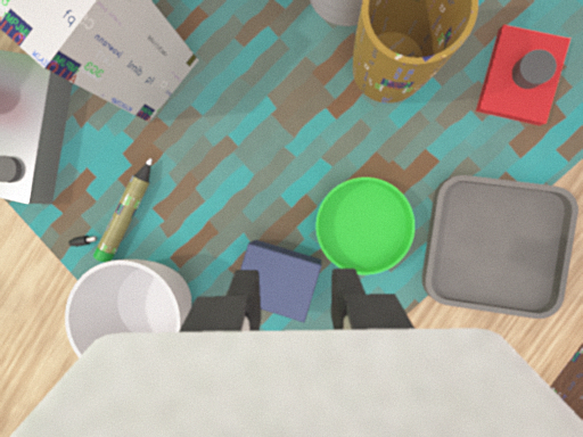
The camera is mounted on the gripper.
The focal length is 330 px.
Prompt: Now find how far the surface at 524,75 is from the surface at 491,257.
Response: about 7 inches

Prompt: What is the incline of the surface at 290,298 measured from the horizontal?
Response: about 0 degrees

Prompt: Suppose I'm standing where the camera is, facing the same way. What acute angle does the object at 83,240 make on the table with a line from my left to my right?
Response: about 11 degrees

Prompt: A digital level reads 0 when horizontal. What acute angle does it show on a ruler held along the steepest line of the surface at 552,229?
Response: about 0 degrees

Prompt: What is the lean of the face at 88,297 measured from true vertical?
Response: about 9 degrees

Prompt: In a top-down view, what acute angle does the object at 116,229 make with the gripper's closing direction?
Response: about 61 degrees

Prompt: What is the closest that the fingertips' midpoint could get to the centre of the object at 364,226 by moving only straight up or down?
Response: about 2 inches

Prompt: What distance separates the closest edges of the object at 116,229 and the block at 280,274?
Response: about 5 inches

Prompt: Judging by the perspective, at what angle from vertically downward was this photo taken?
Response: about 5 degrees

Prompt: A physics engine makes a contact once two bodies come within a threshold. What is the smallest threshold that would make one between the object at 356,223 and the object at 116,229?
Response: about 7 inches

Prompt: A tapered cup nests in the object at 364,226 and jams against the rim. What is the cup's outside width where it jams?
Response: about 4 inches

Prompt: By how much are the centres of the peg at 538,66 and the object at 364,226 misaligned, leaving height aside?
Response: about 9 inches

